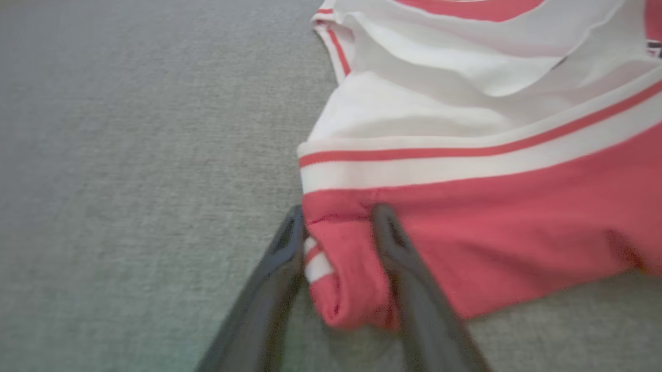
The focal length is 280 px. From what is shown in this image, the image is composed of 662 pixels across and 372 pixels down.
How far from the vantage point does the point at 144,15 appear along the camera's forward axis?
0.185m

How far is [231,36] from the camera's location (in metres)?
0.166

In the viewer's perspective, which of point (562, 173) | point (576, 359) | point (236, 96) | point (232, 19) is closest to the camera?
point (576, 359)

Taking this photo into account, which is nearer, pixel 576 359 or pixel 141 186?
pixel 576 359

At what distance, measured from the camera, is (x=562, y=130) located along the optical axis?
10.0cm

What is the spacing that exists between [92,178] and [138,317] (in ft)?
0.196

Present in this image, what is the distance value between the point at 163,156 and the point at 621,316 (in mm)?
170

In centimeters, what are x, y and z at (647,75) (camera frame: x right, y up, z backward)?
(11.5, 4.1, -9.3)

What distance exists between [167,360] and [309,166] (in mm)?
71

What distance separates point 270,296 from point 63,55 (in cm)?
19.1

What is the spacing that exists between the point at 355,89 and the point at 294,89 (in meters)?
0.030

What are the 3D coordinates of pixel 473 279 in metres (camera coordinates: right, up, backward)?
(0.043, -0.029, -0.084)

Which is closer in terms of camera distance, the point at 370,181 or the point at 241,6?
the point at 370,181

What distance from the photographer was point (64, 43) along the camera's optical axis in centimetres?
16.5

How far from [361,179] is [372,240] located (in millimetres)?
22

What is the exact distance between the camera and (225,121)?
0.405 feet

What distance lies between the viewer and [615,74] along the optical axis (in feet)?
0.324

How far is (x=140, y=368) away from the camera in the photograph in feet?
0.245

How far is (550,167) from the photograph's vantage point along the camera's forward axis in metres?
0.097

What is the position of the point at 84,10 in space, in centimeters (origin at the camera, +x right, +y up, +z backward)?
(-17.2, 12.3, -19.3)

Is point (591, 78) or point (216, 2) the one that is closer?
point (591, 78)

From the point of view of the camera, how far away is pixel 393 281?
0.077 m

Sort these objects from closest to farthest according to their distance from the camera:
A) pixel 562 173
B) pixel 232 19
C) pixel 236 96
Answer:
pixel 562 173
pixel 236 96
pixel 232 19
